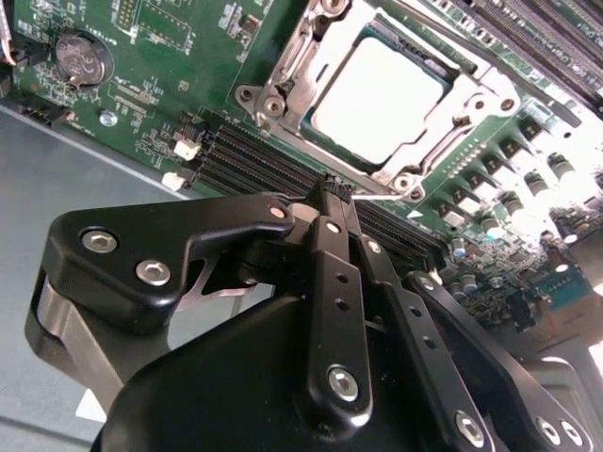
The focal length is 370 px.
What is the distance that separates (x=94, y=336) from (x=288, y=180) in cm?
13.1

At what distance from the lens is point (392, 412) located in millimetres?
70

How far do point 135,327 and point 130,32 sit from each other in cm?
13.3

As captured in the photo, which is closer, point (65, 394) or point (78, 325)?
point (78, 325)

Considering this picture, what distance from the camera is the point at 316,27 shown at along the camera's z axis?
0.138 metres

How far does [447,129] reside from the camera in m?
0.156

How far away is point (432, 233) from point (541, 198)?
0.173 feet

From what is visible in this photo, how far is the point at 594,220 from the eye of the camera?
185mm

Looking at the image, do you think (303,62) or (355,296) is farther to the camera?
(303,62)

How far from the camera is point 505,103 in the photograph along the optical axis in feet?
0.502

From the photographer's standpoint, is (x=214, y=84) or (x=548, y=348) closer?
(x=214, y=84)

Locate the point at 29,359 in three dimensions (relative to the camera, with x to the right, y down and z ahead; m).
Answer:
(-0.087, 0.043, 0.118)

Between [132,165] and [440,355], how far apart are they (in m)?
0.170

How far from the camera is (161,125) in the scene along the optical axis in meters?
0.177

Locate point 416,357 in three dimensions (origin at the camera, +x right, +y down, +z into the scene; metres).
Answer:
(0.024, 0.028, 0.077)

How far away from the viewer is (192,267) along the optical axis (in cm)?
9.5

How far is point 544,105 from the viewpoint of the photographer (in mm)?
151

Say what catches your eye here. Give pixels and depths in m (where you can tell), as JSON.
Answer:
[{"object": "cpu cover", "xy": [286, 94], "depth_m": 0.156}, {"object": "thin silvery wire", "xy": [375, 195]}]
